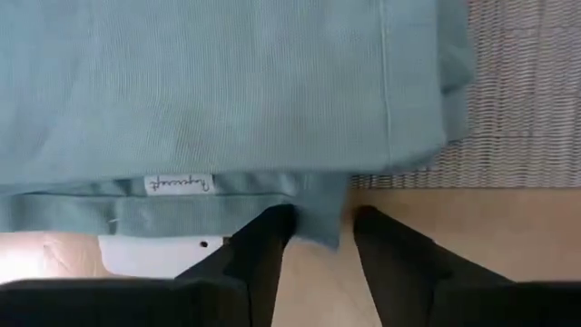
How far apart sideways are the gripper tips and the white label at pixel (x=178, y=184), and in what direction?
0.051 m to the left.
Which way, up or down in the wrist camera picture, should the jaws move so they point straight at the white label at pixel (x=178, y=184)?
Up.
